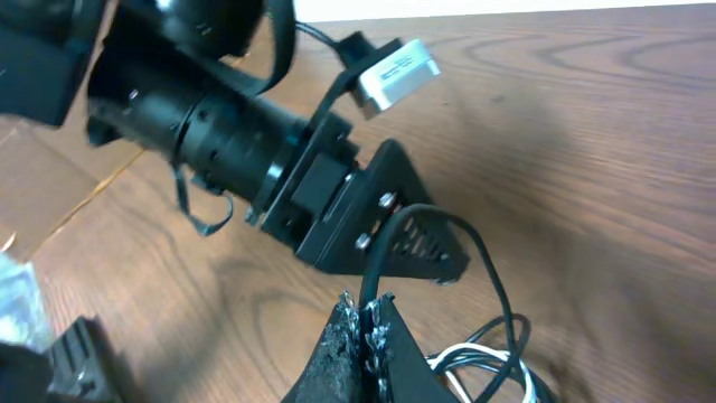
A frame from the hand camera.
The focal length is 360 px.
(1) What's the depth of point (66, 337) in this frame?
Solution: about 490 millimeters
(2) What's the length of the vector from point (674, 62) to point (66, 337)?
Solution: about 811 millimeters
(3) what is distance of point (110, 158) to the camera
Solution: about 801 millimeters
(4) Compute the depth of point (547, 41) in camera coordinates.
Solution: about 486 millimeters
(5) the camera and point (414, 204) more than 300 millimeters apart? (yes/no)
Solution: no
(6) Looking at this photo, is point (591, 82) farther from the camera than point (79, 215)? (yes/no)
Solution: no
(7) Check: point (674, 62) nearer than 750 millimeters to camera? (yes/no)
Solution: yes
